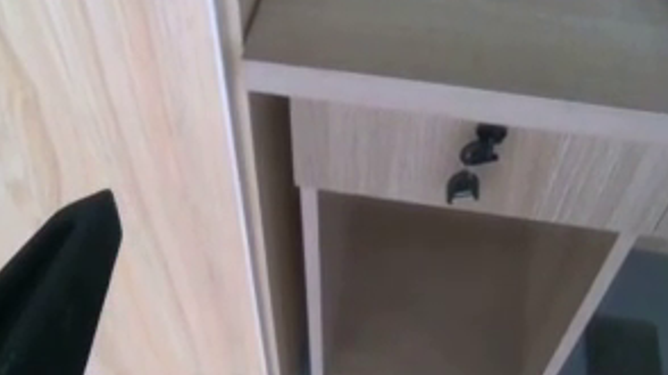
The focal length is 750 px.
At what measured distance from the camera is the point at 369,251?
104.8cm

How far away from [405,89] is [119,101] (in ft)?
0.670

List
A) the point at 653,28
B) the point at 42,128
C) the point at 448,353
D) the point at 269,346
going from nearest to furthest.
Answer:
the point at 653,28, the point at 42,128, the point at 269,346, the point at 448,353

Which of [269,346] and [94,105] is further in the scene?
[269,346]

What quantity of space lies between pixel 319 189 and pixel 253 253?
11.1cm

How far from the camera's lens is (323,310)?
80.1 cm

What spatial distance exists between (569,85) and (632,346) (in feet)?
2.412

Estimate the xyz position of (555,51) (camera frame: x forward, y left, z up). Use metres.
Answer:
(0.501, -0.146, 0.088)

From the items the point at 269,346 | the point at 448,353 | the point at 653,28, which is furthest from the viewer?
the point at 448,353

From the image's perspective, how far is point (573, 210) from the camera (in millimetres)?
571

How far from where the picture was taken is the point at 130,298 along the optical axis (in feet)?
2.470

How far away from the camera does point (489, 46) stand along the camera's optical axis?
1.643ft

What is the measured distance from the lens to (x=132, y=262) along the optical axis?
699mm

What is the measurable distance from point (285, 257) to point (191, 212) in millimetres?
151

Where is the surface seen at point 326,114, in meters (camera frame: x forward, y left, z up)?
(0.529, 0.006, 0.049)

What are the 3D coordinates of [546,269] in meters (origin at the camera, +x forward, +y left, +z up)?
(0.878, -0.250, -0.098)

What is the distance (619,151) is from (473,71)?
0.118 meters

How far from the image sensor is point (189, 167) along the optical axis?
1.900 ft

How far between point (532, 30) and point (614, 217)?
0.161 m

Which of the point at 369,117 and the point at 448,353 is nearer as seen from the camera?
the point at 369,117

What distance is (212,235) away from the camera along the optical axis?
2.116 ft

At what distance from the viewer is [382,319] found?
982 millimetres
